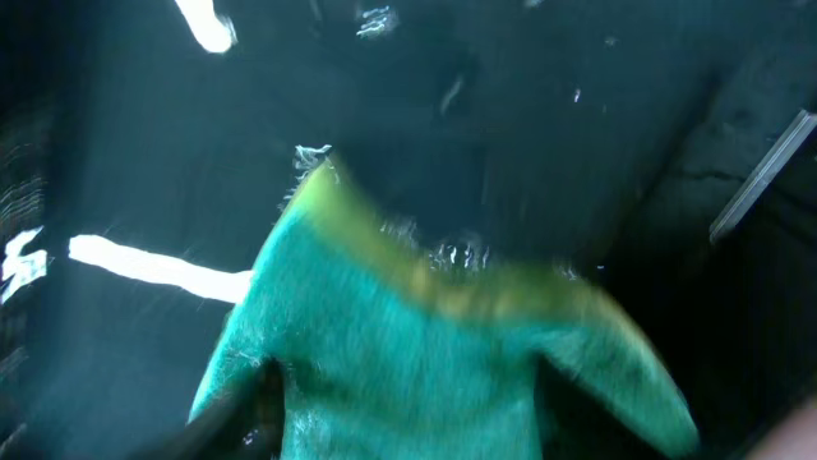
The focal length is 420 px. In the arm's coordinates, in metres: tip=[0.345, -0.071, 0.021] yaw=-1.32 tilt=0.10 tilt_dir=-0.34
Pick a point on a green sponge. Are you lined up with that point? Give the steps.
Green sponge: pixel (421, 358)
Where the gripper would land: (405, 374)
Gap right in the picture ≈ 0.004 m
Gap up in the picture ≈ 0.004 m
Picture right, in the arm's axes = (cos(yaw), sin(yaw)) = (cos(-1.32), sin(-1.32)) = (0.248, -0.969)
Picture up, in the arm's axes = (-sin(yaw), cos(yaw)) = (0.969, 0.248)
Move = gap right × picture right + gap up × picture up = 0.004 × (0.248, -0.969) + 0.004 × (0.969, 0.248) = (0.005, -0.003) m
Target = tip + move = (0.345, -0.071) + (0.005, -0.003) = (0.350, -0.074) m
Distance to move = √(0.005² + (-0.003)²) = 0.006 m
Lined up (within 0.02 m)? 0.006 < 0.02, so yes
